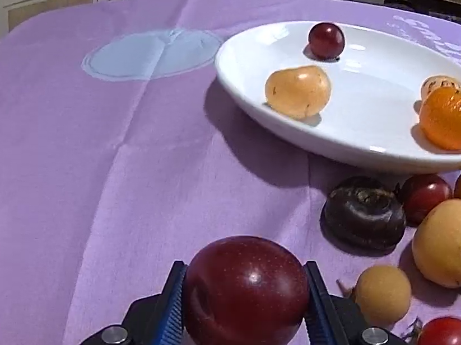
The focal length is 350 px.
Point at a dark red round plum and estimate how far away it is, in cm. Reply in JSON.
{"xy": [245, 297], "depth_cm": 8.8}
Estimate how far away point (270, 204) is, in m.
0.20
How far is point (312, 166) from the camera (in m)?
0.23
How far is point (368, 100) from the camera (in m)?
0.28
